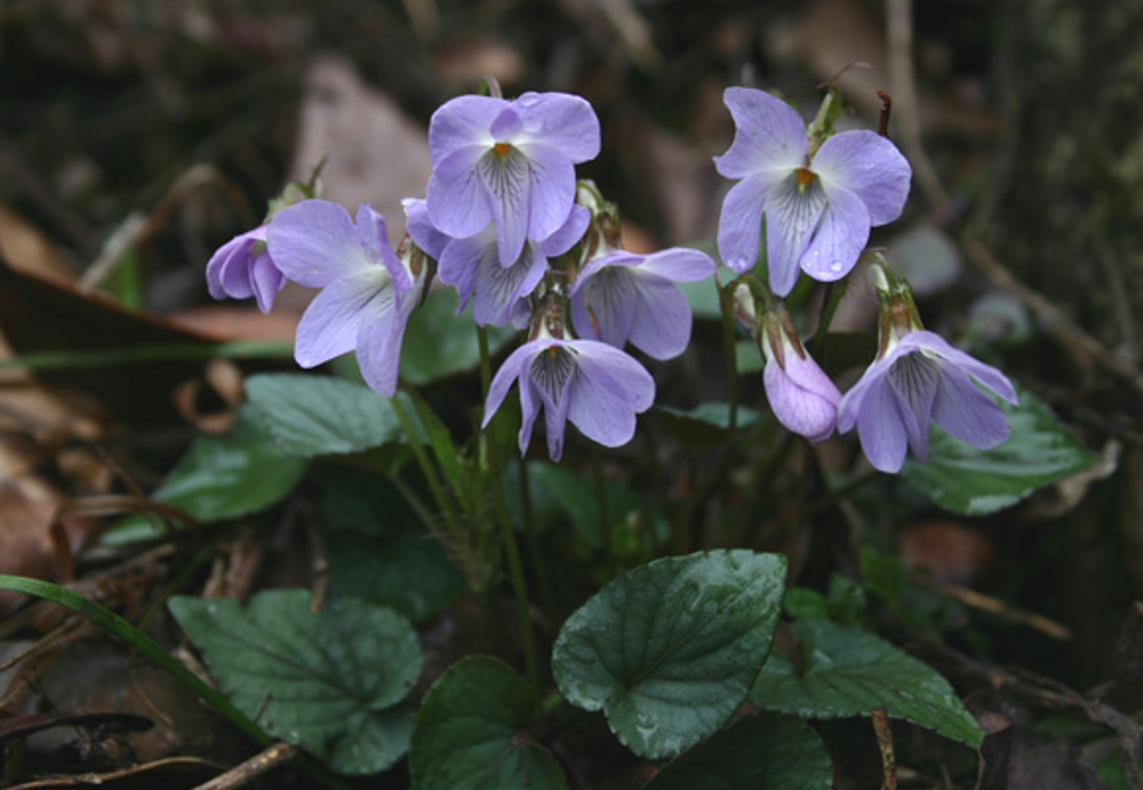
Along its longest axis, the flower cluster at (615, 290) measures 8.5 centimetres.
The distance of the flower cluster at (615, 290) from the flower stem at (509, 526) is about 3.0 centimetres.
In the real world, the longest dimension of the green leaf at (314, 672) is about 3.2 centimetres.
Seen from the camera, the flower stem at (509, 526) lies at a depth of 16.3 centimetres.
In this image, the depth of the light purple petal at (791, 227) is roughly 15.9 centimetres.
The range from the camera to the flower cluster at (615, 290) is 16.6 centimetres.
End to end, the light purple petal at (791, 227) spans about 1.4 centimetres.
